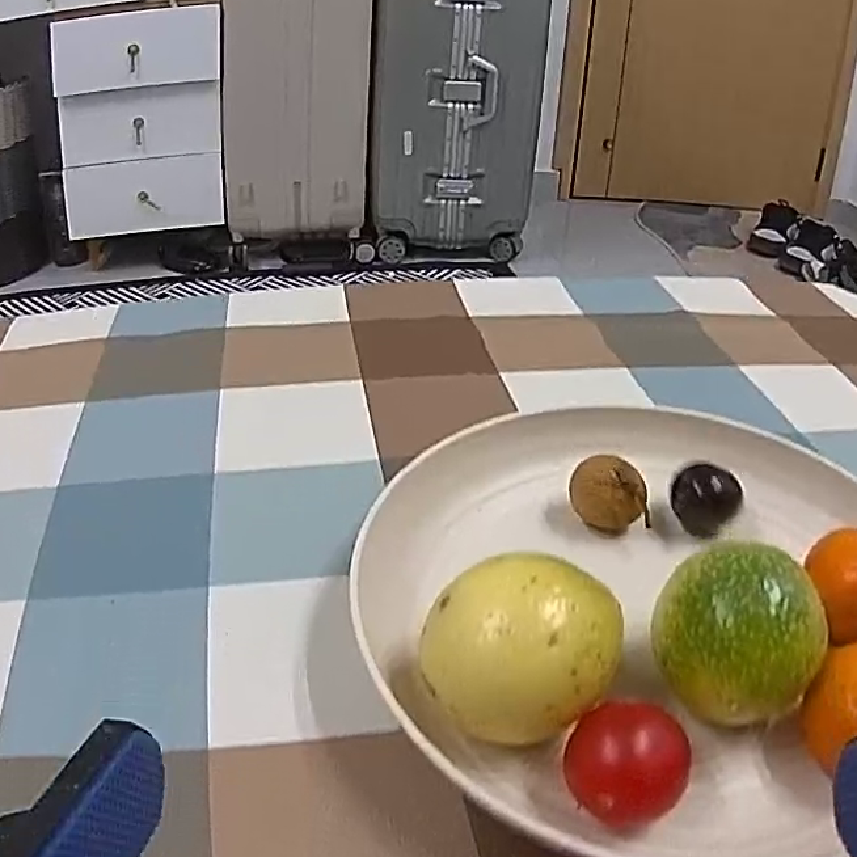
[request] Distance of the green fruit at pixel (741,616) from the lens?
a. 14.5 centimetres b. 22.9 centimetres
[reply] b
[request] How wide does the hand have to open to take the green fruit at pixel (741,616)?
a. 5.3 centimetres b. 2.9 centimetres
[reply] a
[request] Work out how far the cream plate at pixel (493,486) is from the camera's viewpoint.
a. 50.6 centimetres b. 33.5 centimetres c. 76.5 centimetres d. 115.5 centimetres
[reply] b
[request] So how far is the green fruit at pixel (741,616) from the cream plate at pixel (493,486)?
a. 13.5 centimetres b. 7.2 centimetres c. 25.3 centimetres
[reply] a
